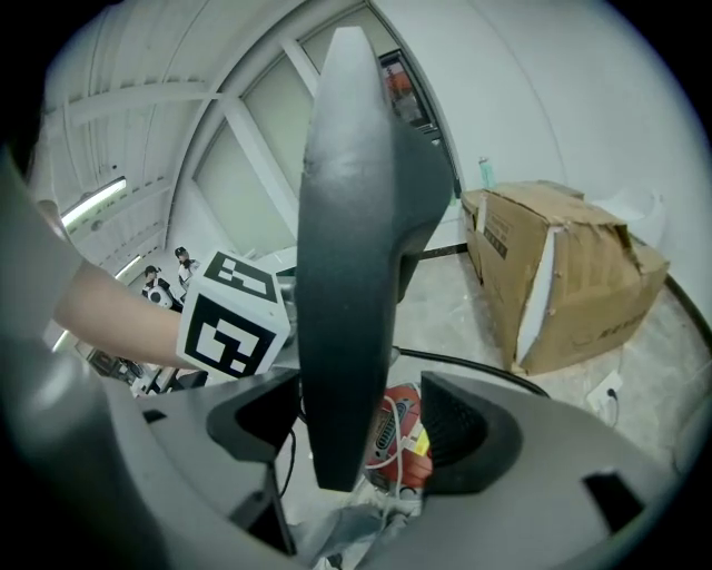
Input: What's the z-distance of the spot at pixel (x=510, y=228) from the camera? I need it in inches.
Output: roughly 16.0 in
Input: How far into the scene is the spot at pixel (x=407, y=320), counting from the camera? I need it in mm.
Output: roughly 1089 mm
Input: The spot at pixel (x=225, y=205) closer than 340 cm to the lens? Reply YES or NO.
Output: YES
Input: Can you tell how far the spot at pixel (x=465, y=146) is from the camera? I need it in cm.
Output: roughly 86.7 cm
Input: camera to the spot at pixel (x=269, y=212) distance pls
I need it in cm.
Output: roughly 189.0 cm
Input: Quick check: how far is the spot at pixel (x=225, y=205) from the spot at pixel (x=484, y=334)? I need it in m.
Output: roughly 3.370 m
